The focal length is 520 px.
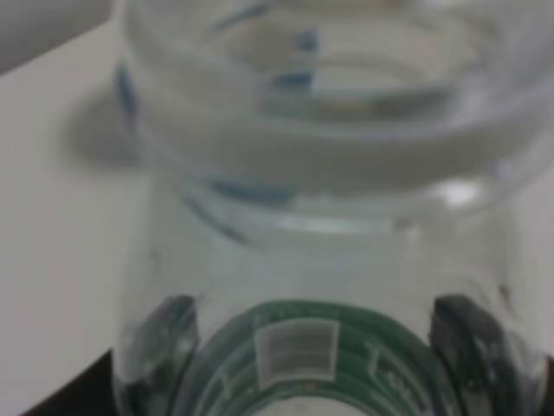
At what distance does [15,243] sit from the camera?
0.232 m

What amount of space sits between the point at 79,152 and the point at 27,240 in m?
0.057

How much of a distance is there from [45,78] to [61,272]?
0.475ft

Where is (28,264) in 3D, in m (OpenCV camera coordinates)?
(-0.105, 0.025, 0.225)

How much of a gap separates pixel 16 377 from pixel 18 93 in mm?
176

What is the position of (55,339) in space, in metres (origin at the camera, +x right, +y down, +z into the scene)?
(-0.084, 0.051, 0.203)

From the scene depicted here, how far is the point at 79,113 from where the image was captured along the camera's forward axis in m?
0.292

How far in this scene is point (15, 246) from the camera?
23.1cm

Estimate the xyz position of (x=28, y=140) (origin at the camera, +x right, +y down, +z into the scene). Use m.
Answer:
(-0.129, -0.033, 0.276)

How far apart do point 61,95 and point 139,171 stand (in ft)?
0.265

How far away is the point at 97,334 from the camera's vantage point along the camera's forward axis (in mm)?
204

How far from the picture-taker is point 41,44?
0.336 metres

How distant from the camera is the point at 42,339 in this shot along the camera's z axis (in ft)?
0.665

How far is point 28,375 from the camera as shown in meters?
0.193

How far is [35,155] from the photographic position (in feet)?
0.883

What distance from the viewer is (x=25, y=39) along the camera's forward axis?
335 mm

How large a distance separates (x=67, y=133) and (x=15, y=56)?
0.096 m
